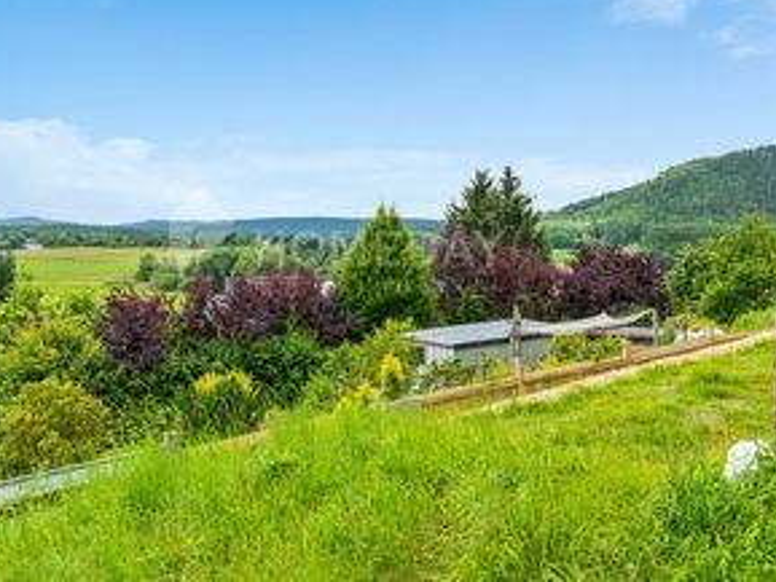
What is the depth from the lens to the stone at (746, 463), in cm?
305.8
